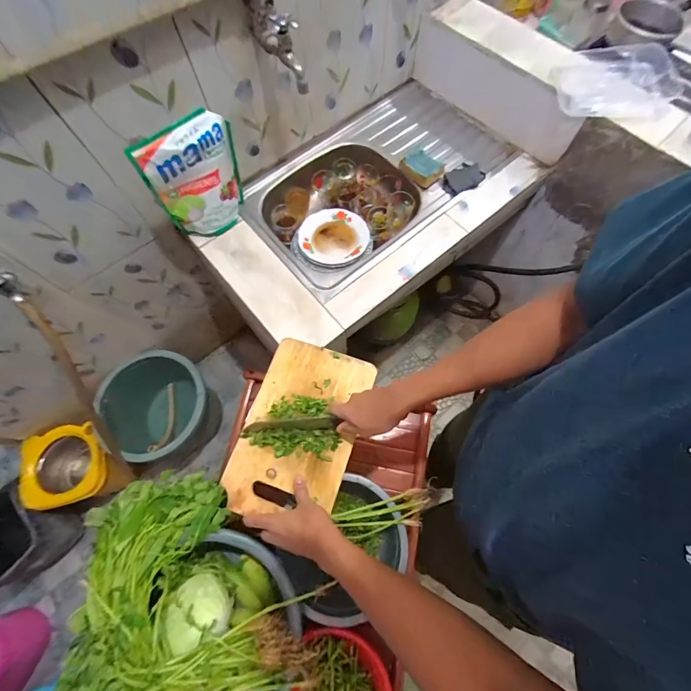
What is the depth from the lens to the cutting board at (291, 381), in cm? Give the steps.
Opposite edges: (324, 347), (269, 512)
Physical span across the line of sight ≈ 28.9 cm
Span in pixels = √((324 - 269)² + (512 - 347)²) = 174 px
Focal length ≈ 350 px
Distance = focal length · physical span / span in pixels = 350 · 28.9 / 174 = 58.1 cm
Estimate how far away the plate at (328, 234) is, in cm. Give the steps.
Opposite edges: (294, 237), (371, 237)
Physical span across the line of sight ≈ 19.7 cm
Span in pixels = 371 - 294 = 77 px
Distance = focal length · physical span / span in pixels = 350 · 19.7 / 77 = 89.5 cm
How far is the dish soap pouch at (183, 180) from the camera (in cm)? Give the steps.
Opposite edges: (169, 126), (226, 231)
Physical span across the line of sight ≈ 25.6 cm
Span in pixels = √((226 - 169)² + (231 - 126)²) = 119 px
Distance = focal length · physical span / span in pixels = 350 · 25.6 / 119 = 75.3 cm
